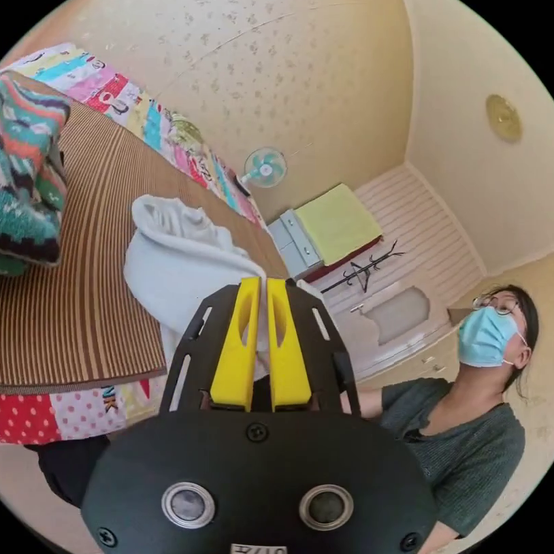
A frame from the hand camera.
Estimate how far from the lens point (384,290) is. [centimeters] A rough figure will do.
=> Around 271 centimeters
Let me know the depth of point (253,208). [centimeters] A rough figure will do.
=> Around 177 centimeters
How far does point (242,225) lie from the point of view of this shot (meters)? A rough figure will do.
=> Around 1.25 meters
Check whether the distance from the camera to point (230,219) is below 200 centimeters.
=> Yes
